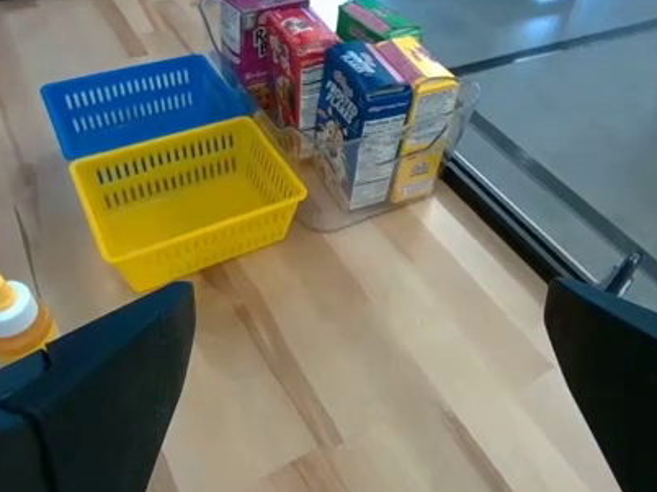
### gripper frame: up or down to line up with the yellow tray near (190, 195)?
Down

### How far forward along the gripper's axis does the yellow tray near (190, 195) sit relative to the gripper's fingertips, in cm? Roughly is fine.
35cm

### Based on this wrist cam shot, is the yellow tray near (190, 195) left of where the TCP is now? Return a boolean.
True

